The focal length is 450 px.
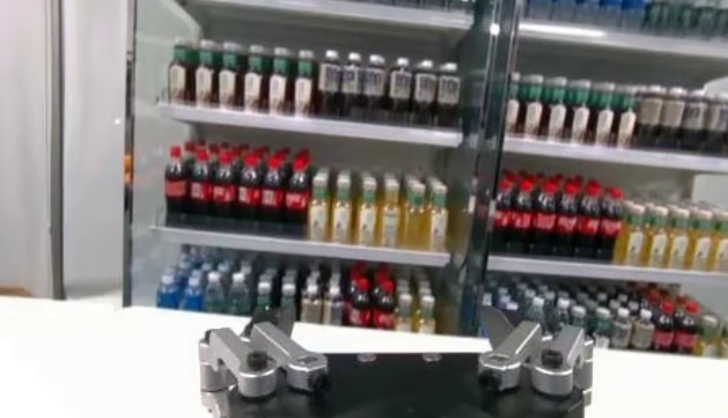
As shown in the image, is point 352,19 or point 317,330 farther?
point 352,19

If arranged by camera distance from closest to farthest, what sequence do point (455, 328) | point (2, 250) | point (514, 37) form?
point (514, 37)
point (455, 328)
point (2, 250)

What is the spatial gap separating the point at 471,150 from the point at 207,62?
798mm

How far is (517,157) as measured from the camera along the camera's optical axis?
62.89 inches

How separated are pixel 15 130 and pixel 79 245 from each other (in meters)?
0.55

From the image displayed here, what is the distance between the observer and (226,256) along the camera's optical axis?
1538 millimetres

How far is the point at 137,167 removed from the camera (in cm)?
123.9

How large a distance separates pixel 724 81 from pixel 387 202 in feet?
4.26

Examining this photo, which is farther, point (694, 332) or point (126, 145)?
point (694, 332)

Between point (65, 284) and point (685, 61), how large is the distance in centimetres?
257.5

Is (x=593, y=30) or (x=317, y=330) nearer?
(x=317, y=330)

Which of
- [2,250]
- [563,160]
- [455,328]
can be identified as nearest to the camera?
[455,328]

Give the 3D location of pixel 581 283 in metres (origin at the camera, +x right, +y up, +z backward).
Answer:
(0.791, -0.271, -1.622)

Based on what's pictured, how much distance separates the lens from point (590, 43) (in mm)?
1315

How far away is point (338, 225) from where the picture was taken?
1343 millimetres

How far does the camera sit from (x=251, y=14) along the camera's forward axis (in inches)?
54.98

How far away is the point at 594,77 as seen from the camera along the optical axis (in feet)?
5.22

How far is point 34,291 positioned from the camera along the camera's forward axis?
1990 mm

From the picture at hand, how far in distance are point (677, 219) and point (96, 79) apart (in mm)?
2222

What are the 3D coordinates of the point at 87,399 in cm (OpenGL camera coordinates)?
(-26.7, -18.4, -42.9)

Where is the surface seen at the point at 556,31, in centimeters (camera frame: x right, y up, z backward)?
(56.1, 51.5, -128.9)

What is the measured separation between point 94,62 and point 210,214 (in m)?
1.04

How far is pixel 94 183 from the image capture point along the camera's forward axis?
1911 mm
